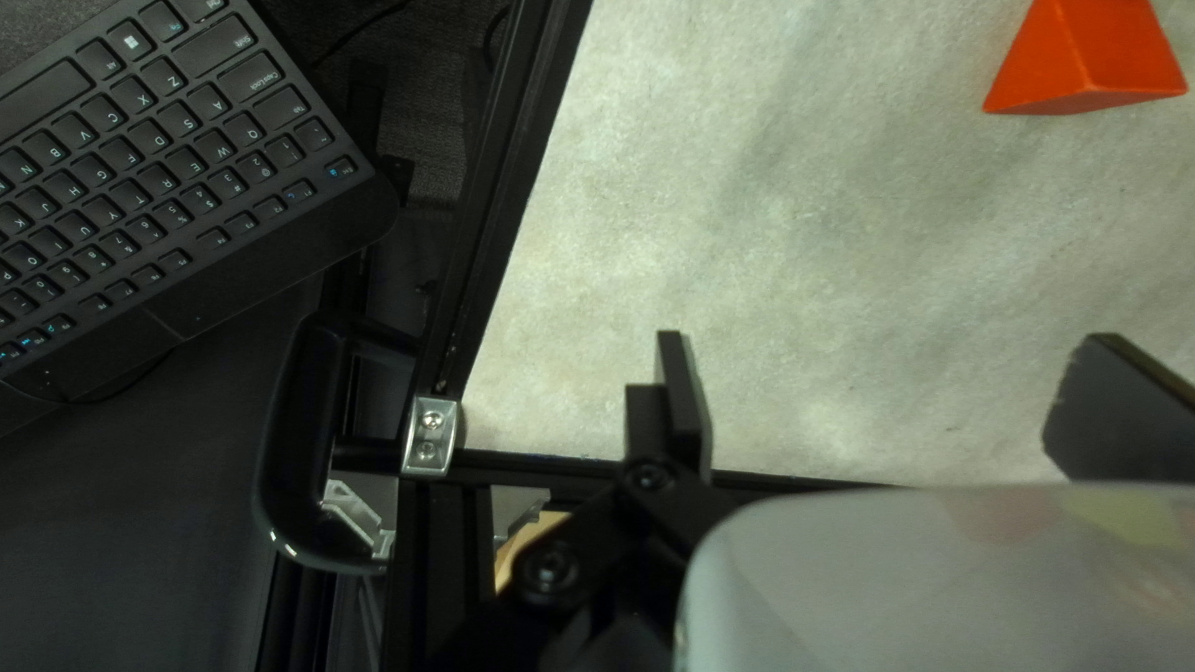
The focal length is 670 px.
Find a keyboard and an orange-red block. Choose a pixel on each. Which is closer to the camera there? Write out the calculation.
Keyboard: pixel (180, 150), depth ≈ 35.1 cm
Orange-red block: pixel (1089, 61), depth ≈ 20.3 cm
Comparison: 20.3 < 35.1
Closer to the camera: orange-red block
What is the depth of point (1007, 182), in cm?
26.6
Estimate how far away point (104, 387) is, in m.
0.499
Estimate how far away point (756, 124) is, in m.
0.228
